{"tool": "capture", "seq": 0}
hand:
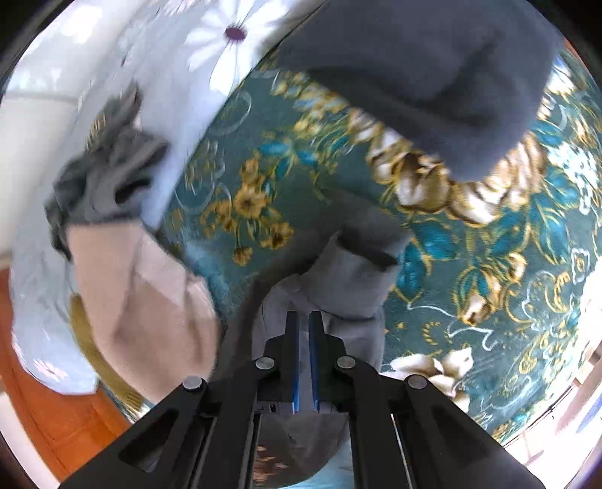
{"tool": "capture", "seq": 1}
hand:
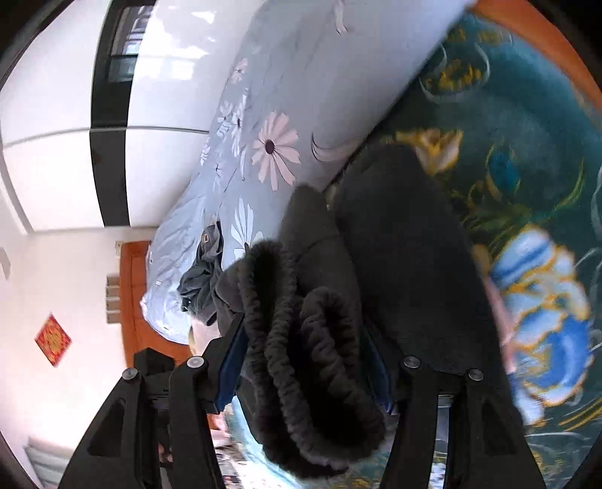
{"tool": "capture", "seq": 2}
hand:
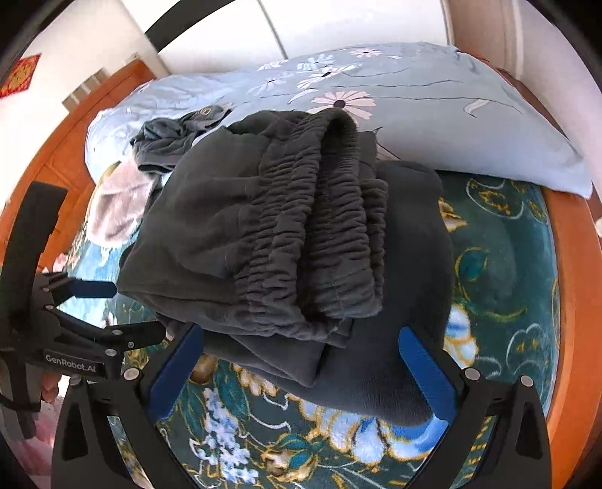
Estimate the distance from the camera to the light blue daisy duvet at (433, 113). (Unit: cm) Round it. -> Maybe 25 cm.
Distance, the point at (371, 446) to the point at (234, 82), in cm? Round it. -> Roughly 132 cm.
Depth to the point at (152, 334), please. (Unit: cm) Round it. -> 14 cm.
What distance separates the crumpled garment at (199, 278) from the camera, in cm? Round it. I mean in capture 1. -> It's 65 cm away.
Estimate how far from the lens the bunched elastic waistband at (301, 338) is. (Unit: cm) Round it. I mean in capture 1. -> Looks like 10 cm.
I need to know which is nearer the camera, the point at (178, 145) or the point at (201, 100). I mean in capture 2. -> The nearer one is the point at (178, 145).
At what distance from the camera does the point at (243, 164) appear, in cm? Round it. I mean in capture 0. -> Depth: 25 cm.
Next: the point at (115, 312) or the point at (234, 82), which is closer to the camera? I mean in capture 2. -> The point at (115, 312), it seems.
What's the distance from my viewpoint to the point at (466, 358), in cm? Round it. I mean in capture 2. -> 14 cm.
